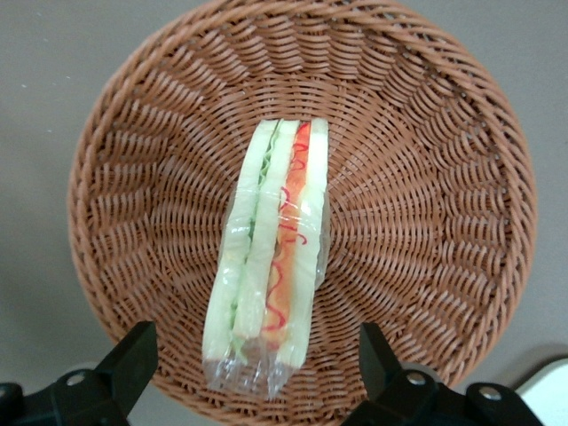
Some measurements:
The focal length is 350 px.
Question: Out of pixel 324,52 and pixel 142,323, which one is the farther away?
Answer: pixel 324,52

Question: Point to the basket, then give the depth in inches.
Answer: 426,205, 9.7 inches

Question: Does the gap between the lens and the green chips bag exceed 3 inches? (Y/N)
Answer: No green chips bag in view.

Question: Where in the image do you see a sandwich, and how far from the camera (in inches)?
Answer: 271,257, 6.4 inches

